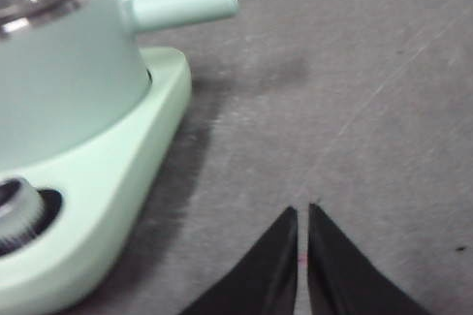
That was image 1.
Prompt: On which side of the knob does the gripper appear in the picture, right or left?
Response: right

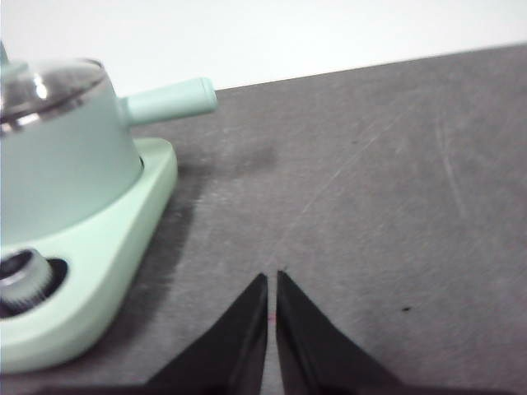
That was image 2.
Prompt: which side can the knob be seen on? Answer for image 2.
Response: left

